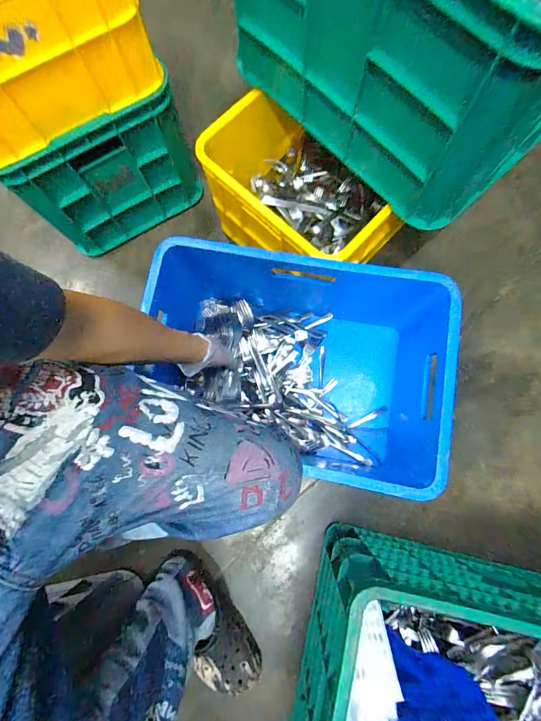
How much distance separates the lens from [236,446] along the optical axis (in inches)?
14.93

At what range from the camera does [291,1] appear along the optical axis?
18.10 inches

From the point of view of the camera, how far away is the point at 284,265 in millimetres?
583

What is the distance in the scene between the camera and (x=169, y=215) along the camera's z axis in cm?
86.0

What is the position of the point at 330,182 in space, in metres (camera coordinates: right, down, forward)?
(0.140, -0.419, 0.795)

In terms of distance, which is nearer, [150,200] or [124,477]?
[124,477]

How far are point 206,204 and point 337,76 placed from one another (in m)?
0.482

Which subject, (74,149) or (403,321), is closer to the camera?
(74,149)

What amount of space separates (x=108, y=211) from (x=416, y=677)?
3.633ft

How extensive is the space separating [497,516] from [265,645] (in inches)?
22.18

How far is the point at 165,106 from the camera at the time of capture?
2.064 ft

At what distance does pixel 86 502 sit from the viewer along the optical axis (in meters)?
0.331

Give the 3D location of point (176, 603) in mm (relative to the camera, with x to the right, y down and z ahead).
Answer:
(-163, 419, 581)

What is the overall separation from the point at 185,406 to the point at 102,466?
102 millimetres

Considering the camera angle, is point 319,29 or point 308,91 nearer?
point 319,29

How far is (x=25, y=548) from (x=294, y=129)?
2.963ft

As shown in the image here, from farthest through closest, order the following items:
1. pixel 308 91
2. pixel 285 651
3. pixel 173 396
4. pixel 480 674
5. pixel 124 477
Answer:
pixel 285 651 → pixel 480 674 → pixel 308 91 → pixel 173 396 → pixel 124 477

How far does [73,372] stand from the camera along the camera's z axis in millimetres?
379

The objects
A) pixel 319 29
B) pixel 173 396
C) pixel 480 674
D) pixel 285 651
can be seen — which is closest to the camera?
pixel 173 396

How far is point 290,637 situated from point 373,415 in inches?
19.42

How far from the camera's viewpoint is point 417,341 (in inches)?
29.34

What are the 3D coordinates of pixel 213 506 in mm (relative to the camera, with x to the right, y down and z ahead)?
(-62, 158, 366)

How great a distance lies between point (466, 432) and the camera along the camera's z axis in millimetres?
777
